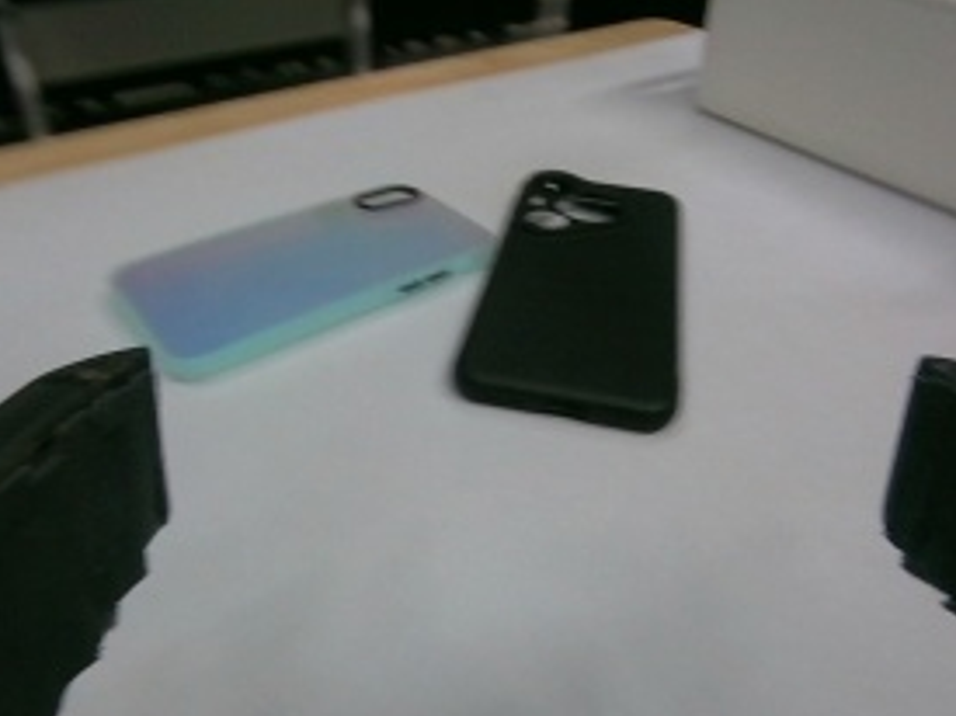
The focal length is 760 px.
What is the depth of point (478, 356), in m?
0.262
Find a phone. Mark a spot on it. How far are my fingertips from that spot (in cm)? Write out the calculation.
Where the fingertips would meet: pixel (519, 405), depth ~ 11.4 cm
Phone: pixel (571, 349), depth ~ 26.7 cm
Forward = object depth - fingertip depth = 26.7 - 11.4 = 15.3 cm
Right of the fingertips ~ 3.1 cm
Down from the fingertips ~ -1.0 cm
Distance = sqrt(forward**2 + right**2 + down**2) = sqrt(15.3**2 + 3.1**2 + (-1.0)**2) = 15.6 cm
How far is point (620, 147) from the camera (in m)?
0.429
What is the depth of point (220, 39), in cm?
168.6
